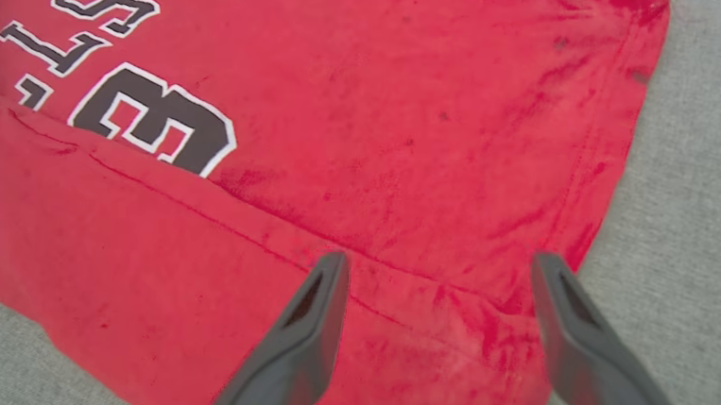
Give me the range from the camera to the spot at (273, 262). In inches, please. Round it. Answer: 7 inches.
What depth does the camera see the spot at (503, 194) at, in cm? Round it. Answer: 17 centimetres.
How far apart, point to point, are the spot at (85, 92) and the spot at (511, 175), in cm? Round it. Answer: 20 centimetres.
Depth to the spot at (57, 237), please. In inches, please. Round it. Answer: 8 inches.
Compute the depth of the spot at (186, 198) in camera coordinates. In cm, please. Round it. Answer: 19 centimetres.
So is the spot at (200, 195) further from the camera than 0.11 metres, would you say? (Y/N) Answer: Y.
